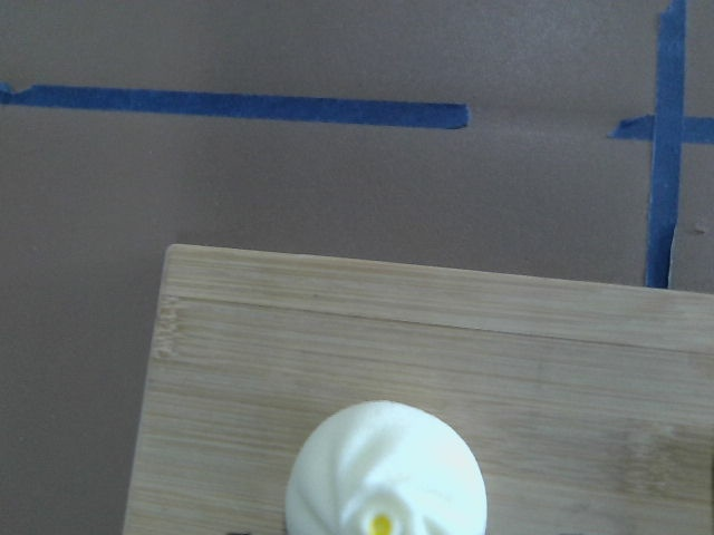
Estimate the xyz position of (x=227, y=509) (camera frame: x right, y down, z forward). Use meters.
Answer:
(-0.044, 0.082, 0.174)

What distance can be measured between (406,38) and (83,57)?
0.138 meters

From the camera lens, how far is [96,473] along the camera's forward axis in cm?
19.9

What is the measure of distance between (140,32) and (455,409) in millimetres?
199

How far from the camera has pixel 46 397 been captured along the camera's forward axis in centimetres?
20.6

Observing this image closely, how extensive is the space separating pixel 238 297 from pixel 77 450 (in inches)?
3.66

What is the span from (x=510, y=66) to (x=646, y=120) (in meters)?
0.054

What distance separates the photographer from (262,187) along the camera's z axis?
20.5cm

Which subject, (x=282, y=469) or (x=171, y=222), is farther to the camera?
(x=171, y=222)

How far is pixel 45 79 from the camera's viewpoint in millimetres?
222

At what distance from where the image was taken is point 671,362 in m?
0.164

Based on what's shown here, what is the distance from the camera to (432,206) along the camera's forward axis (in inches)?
7.72

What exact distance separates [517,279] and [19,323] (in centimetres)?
19.7

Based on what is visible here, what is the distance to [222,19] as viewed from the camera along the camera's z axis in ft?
0.707

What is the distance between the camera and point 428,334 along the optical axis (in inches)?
6.83

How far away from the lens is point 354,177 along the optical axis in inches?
7.92

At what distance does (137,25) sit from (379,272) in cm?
15.2

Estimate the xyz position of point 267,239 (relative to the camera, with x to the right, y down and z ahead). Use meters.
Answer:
(-0.036, -0.011, 0.202)

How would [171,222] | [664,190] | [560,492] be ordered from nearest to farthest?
1. [560,492]
2. [664,190]
3. [171,222]

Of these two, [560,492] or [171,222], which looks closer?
[560,492]

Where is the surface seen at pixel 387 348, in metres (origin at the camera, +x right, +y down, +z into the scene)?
(0.010, 0.028, 0.174)

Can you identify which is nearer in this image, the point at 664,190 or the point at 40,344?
the point at 664,190

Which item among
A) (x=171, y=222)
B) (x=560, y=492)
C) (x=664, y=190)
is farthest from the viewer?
(x=171, y=222)
